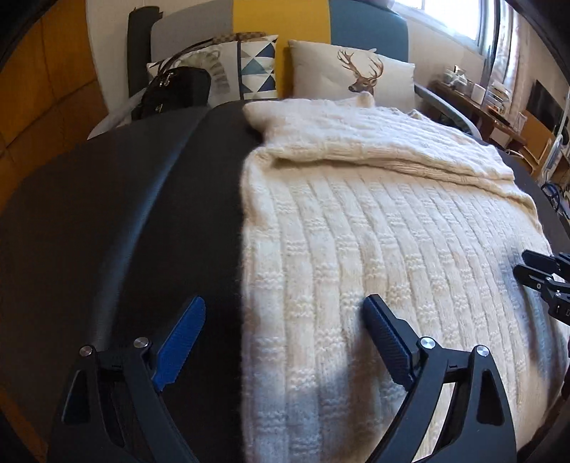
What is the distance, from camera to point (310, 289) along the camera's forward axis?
0.379 ft

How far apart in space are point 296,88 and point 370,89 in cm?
26.7

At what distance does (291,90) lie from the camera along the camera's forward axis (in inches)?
27.45

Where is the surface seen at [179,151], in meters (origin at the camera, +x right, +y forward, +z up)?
(-0.130, 0.244, 0.110)

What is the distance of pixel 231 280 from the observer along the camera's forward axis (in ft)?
0.455

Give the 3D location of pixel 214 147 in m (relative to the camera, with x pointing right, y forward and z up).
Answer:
(-0.081, 0.241, 0.107)

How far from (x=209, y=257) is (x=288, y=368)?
0.308 ft

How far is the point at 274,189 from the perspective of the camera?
0.161 m

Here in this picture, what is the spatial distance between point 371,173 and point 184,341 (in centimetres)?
19.5

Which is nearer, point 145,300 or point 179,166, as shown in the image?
point 145,300

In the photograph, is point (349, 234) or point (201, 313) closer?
point (201, 313)

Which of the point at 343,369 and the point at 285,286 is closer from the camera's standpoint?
the point at 343,369

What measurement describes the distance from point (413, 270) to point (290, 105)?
0.225 metres

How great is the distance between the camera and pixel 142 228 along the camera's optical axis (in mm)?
169

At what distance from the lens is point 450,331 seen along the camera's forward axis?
0.096 meters

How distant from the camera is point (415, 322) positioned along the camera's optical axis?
102mm

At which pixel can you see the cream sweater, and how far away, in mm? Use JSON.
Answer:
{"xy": [374, 232], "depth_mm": 142}

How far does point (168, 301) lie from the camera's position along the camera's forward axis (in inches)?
5.08

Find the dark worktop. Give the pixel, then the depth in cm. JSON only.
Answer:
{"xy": [107, 221], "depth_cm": 17.6}
